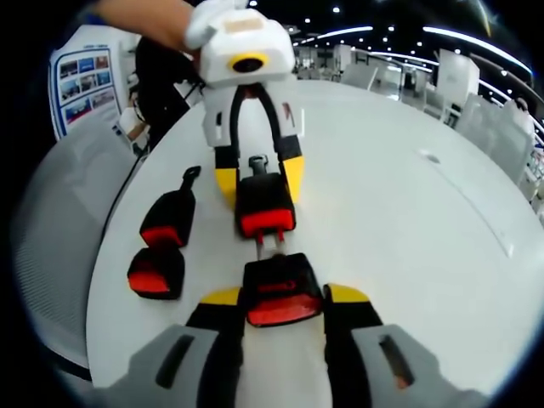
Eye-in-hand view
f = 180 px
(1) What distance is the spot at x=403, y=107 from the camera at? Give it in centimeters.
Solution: The z-distance from the camera to the spot at x=403, y=107 is 62.5 centimeters.
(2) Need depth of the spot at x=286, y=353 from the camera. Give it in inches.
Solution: Along the camera's viewing axis, the spot at x=286, y=353 is 3.6 inches out.
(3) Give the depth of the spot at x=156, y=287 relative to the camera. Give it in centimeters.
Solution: The spot at x=156, y=287 lies at roughly 10.3 centimeters from the camera.
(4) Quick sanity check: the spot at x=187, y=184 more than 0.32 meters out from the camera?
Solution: no
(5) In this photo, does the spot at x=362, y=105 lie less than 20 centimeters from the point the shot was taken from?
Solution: no
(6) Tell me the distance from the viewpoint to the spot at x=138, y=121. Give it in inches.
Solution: The spot at x=138, y=121 sits 40.6 inches from the camera.
